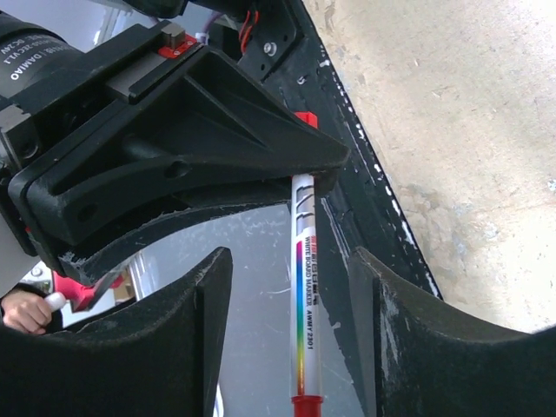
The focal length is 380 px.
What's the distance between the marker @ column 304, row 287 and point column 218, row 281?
Estimated: 3.2 cm.
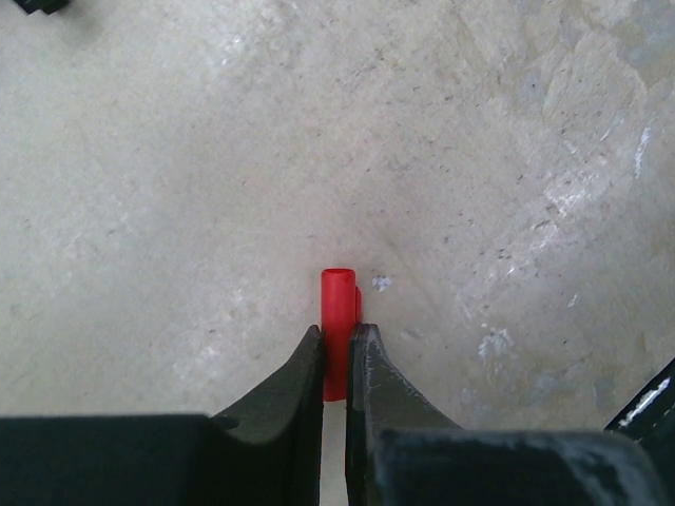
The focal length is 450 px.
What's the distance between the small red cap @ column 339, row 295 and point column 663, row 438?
Estimated: 13.0 cm.
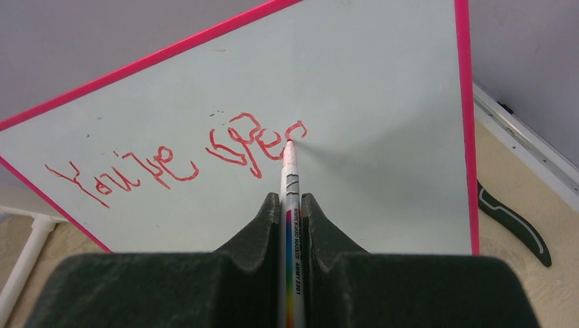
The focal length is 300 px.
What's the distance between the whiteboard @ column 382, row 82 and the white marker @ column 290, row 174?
Estimated: 7.5 cm.
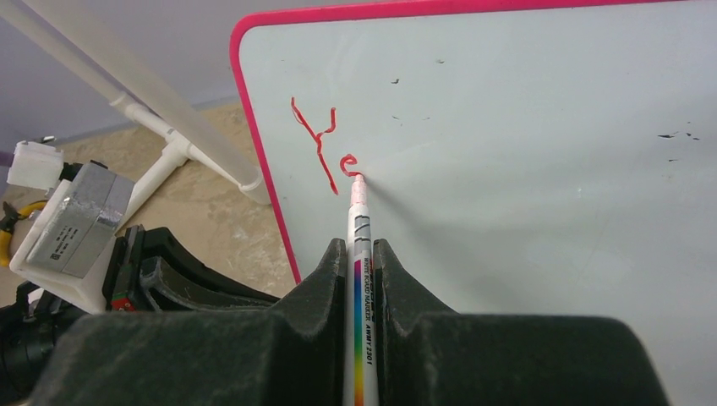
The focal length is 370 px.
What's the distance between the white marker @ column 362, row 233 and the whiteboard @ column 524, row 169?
Estimated: 6.8 cm.
